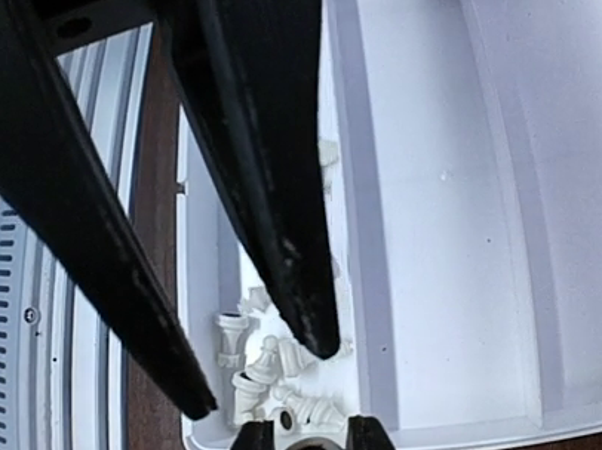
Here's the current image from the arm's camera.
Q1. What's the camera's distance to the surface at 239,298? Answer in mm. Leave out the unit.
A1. 271

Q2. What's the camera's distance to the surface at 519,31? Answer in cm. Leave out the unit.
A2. 26.0

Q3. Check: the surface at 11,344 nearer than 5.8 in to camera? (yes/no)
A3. No.

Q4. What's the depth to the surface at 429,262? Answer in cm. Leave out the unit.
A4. 24.9

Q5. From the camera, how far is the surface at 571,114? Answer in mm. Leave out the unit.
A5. 243

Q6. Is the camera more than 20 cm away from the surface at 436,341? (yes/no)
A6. Yes.

